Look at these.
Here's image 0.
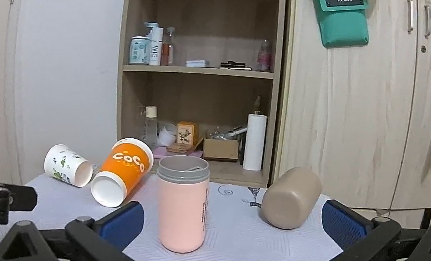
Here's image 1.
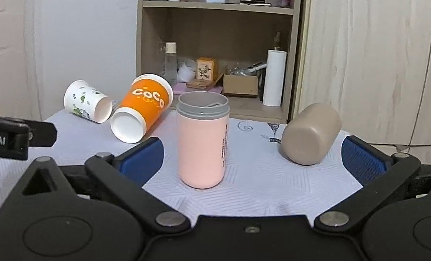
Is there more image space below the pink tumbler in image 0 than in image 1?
No.
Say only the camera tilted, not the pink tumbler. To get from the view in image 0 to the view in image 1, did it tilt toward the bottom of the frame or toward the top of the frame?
Toward the bottom of the frame.
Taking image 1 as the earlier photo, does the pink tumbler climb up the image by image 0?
No.
